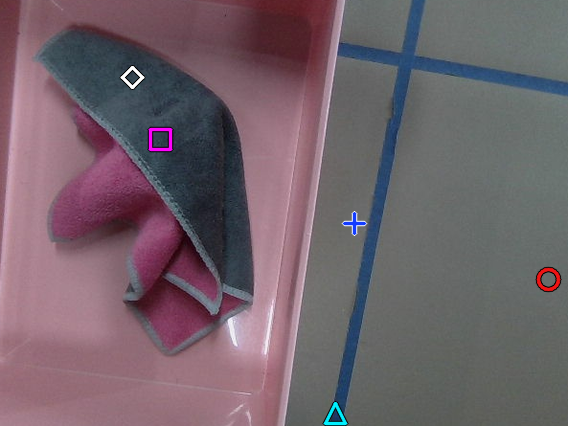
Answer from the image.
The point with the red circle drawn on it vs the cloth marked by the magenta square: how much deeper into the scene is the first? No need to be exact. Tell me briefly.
Roughly 6 centimeters farther from the camera.
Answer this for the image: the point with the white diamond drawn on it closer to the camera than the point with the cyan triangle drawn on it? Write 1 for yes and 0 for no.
1
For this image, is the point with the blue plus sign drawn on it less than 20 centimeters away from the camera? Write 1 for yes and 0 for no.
0
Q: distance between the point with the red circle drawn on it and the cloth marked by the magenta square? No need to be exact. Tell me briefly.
Best guess: 32 centimeters.
